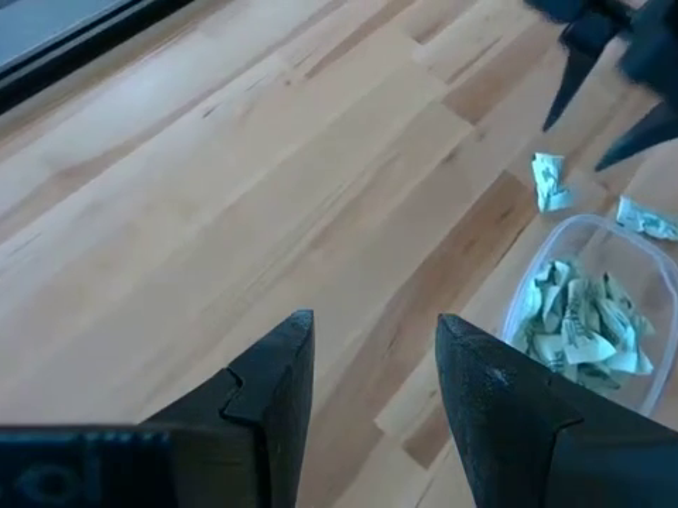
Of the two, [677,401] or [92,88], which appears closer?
[677,401]

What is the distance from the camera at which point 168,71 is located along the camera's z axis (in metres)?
0.39

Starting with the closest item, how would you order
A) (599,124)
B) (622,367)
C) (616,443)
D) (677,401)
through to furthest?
1. (616,443)
2. (622,367)
3. (677,401)
4. (599,124)

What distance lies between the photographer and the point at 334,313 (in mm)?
318

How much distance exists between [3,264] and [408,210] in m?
0.29

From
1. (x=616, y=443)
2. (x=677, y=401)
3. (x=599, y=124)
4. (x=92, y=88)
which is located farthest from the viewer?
(x=599, y=124)

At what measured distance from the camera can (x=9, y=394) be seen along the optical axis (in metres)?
0.28

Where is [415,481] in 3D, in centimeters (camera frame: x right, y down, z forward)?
(4.7, 14.1, 27.9)

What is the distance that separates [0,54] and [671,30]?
1.501 feet

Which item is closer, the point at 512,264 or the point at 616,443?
the point at 616,443

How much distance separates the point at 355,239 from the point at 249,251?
79 millimetres

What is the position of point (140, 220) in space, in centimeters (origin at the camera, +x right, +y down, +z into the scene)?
(-14.4, -2.4, 33.1)

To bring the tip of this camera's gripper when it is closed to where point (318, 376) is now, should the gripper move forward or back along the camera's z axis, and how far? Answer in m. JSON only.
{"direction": "forward", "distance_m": 0.190}

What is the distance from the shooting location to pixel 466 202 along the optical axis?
369 mm

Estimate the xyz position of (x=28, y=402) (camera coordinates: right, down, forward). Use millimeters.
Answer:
(-188, 90, 274)

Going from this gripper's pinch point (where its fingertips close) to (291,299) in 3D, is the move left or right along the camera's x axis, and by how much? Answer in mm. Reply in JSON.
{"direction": "left", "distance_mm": 43}

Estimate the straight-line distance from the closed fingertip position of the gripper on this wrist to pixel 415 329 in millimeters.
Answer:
217

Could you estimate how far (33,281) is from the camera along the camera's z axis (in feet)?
1.00

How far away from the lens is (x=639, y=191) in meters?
0.39

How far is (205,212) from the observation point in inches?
13.40

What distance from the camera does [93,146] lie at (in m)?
0.35

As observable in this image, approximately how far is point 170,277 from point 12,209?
12.7 centimetres

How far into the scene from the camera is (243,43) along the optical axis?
41.3 centimetres

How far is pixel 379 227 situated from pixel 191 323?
15.2 cm

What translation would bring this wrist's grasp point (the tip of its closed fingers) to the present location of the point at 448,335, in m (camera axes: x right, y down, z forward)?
(0.015, -0.002, -0.006)

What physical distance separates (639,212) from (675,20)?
0.628ft

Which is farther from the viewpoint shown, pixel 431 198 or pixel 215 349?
pixel 431 198
